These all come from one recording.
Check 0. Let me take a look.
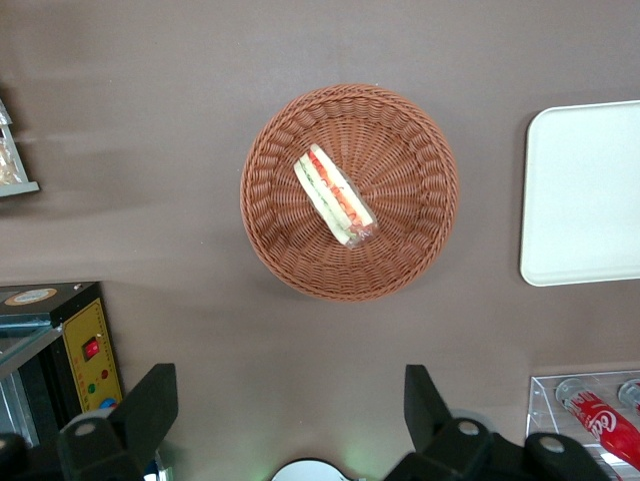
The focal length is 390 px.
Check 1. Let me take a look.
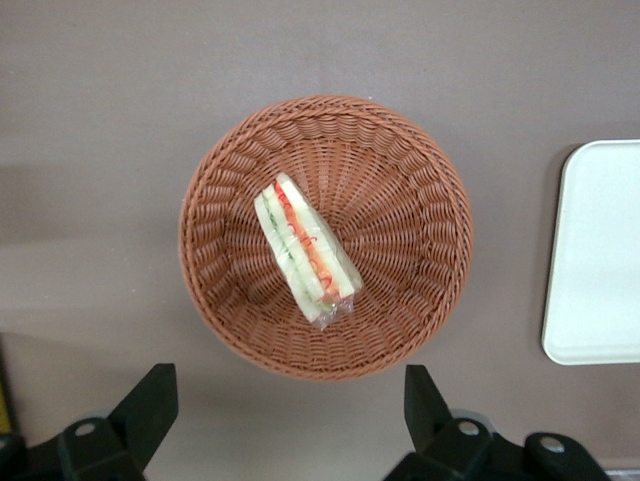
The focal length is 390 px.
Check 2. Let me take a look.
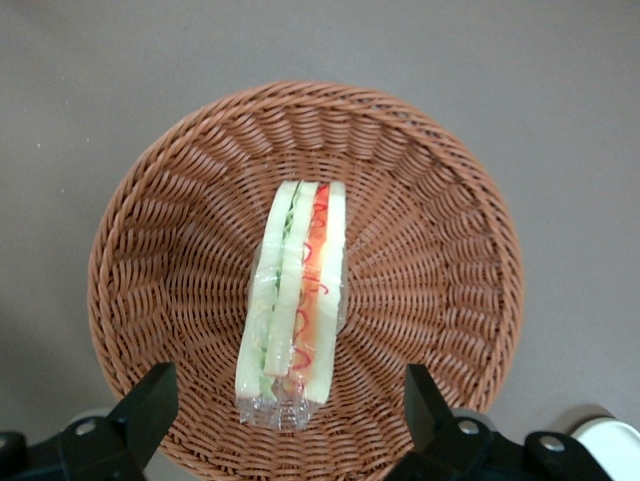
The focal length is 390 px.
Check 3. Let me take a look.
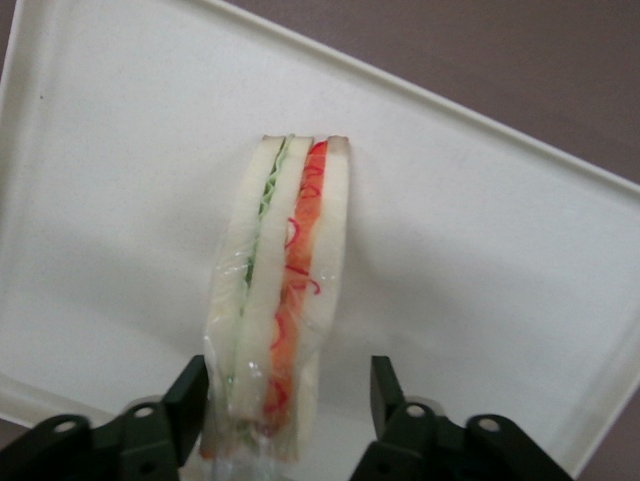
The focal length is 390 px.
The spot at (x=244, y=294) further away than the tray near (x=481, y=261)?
no
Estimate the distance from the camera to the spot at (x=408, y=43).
19.5 centimetres
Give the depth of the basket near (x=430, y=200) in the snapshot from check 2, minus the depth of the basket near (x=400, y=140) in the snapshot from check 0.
-25.3 centimetres
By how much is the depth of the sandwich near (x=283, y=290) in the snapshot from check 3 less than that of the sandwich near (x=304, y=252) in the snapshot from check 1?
19.5 centimetres
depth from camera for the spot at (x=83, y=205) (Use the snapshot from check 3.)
21.5 centimetres
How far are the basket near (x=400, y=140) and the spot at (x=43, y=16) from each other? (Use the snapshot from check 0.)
50.2 centimetres
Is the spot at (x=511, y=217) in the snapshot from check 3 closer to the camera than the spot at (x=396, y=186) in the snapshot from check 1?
yes
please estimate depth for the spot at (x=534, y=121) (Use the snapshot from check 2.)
30.6 centimetres
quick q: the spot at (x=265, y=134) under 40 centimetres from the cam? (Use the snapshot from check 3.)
yes
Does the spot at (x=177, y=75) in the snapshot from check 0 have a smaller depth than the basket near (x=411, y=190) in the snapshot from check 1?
no
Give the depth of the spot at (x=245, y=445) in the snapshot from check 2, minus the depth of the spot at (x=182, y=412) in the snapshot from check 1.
-19.6 centimetres
